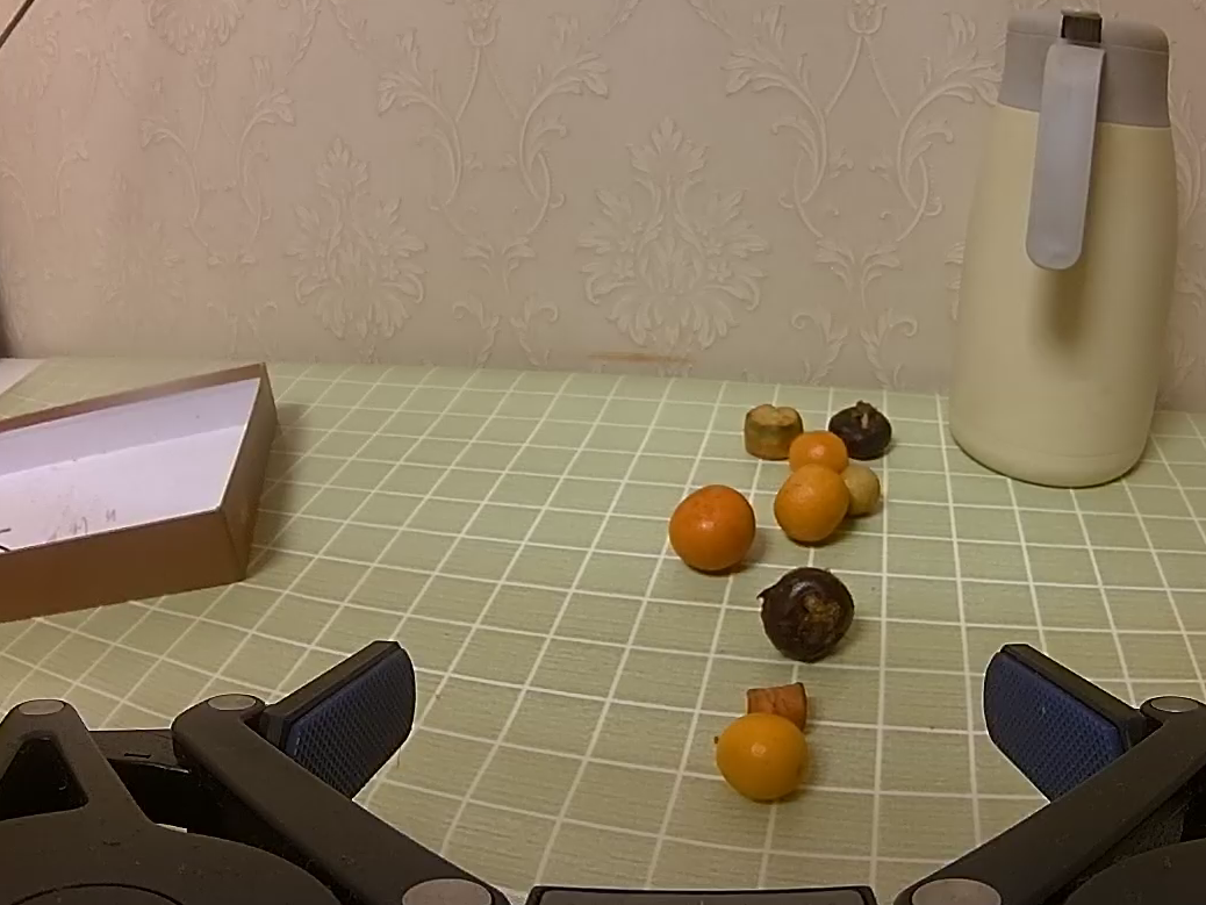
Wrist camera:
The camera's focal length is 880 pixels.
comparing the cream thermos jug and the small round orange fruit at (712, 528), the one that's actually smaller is the small round orange fruit.
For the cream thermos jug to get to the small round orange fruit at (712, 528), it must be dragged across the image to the left.
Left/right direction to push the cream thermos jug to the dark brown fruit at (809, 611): left.
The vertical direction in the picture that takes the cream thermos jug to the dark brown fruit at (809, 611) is down.
